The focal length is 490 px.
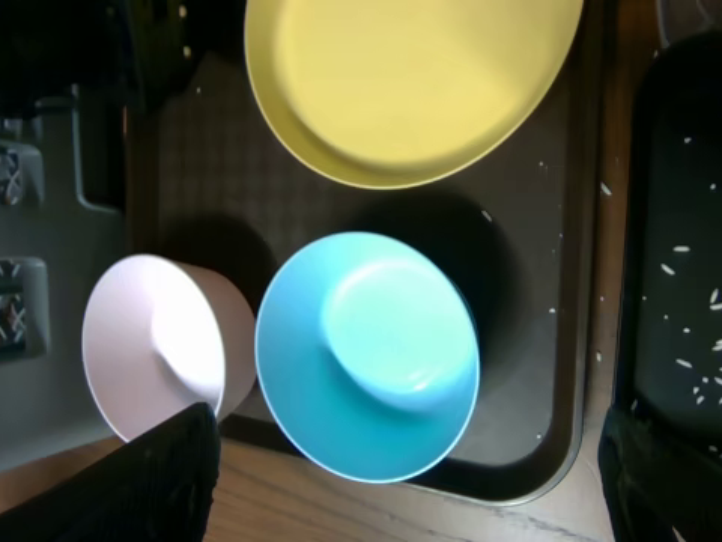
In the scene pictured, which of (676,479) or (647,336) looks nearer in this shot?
(676,479)

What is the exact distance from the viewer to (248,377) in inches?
12.00

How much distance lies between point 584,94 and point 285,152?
0.173 metres

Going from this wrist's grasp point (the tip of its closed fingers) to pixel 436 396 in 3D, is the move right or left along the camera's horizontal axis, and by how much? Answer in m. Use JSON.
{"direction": "right", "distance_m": 0.033}

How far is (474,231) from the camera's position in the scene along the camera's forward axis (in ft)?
0.829

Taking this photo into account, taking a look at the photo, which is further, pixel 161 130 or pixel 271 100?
pixel 161 130

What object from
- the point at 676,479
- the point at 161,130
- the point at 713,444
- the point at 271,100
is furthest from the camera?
the point at 161,130

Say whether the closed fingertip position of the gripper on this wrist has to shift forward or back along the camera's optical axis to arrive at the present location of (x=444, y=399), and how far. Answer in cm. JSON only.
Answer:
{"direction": "forward", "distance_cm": 16.2}

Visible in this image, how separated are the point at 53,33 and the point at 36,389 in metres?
0.214

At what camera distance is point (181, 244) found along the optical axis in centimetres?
34.8

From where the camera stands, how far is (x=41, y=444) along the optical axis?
330 mm

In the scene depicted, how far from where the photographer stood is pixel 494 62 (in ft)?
0.792

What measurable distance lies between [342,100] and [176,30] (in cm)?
9.5

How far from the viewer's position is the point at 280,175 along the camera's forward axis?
0.307 metres

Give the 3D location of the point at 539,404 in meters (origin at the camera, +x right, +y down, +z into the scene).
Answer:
(0.091, 0.068, 0.242)

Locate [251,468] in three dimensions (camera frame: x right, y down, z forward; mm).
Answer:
(-72, 133, 334)

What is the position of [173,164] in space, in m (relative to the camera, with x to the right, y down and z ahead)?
(-0.128, -0.073, 0.347)

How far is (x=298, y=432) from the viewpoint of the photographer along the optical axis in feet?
0.841

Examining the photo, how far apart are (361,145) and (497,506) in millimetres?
211

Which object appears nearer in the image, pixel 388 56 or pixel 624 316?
pixel 624 316

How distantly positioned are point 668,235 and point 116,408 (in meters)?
0.337

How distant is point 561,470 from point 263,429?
0.185 m

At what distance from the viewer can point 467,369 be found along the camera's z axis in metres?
0.250

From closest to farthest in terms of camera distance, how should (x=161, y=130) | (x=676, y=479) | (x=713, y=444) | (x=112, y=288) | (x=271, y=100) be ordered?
1. (x=676, y=479)
2. (x=713, y=444)
3. (x=271, y=100)
4. (x=112, y=288)
5. (x=161, y=130)

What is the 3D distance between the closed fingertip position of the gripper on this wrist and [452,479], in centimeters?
19.5

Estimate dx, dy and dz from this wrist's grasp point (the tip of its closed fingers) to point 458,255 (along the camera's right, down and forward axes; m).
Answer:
(0.044, -0.043, 0.163)

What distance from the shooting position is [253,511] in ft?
1.101
